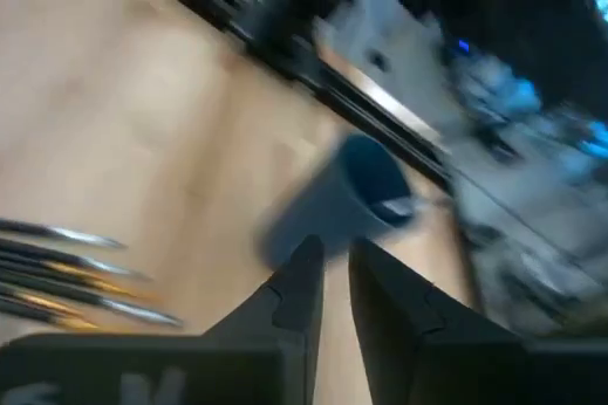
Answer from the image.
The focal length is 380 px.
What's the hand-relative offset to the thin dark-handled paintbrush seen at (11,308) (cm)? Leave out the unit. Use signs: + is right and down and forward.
-17.0, 6.4, 7.5
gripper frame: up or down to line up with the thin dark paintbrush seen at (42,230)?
down
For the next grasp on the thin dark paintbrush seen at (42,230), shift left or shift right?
left
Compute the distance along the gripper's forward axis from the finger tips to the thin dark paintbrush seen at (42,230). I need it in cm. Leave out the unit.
11.8
